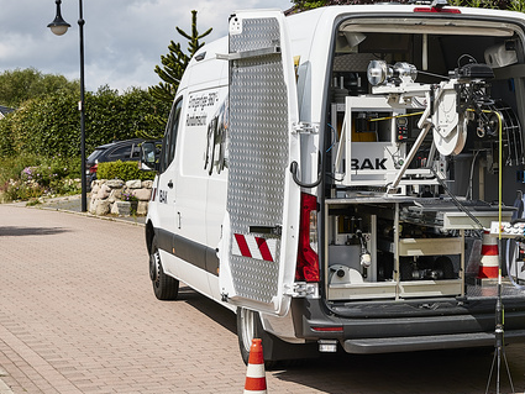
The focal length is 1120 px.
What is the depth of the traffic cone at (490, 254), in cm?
830.5
